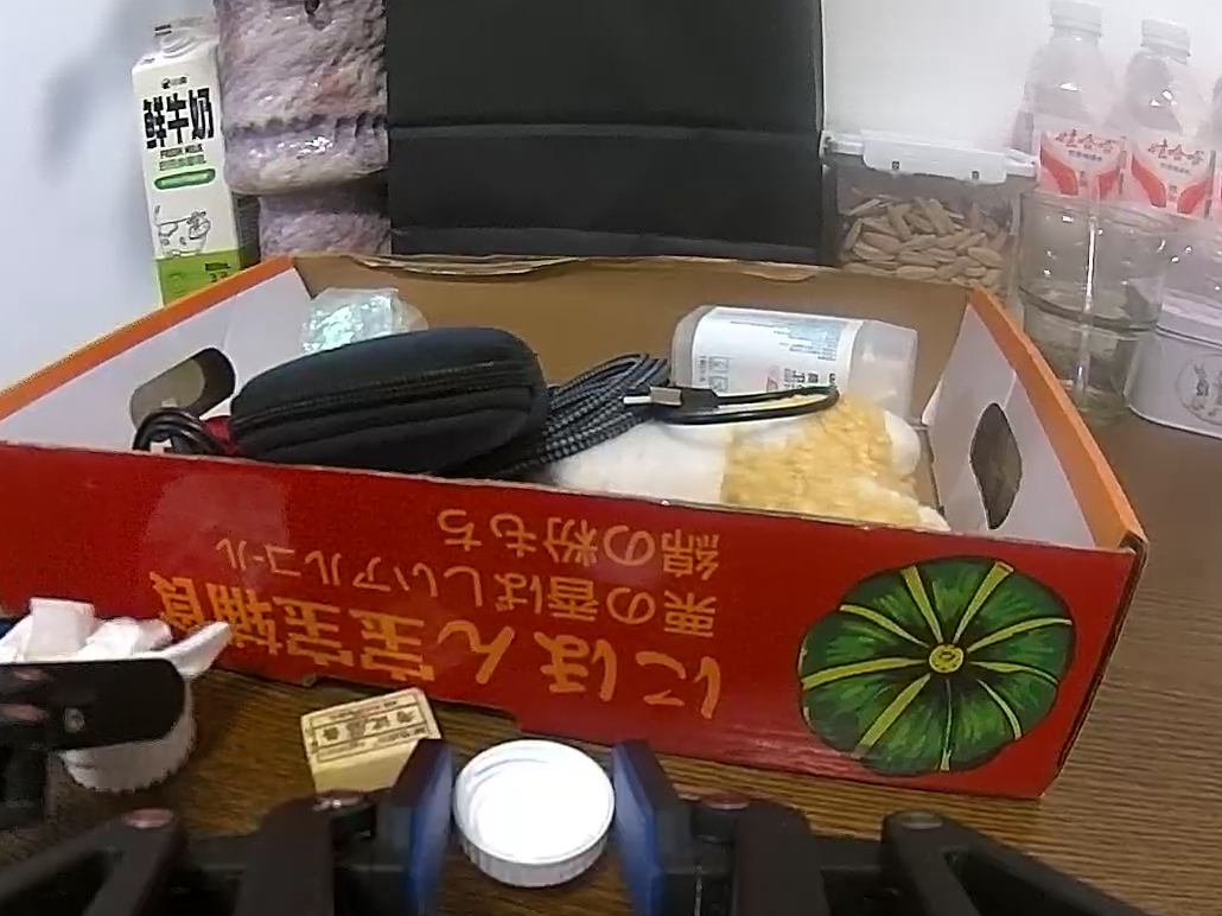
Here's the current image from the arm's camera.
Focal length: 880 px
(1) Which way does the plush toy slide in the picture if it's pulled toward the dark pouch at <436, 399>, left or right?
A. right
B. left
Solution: B
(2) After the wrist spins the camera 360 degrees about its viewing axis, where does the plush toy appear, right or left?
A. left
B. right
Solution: B
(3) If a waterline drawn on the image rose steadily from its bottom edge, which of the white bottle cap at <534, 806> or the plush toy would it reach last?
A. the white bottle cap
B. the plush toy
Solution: B
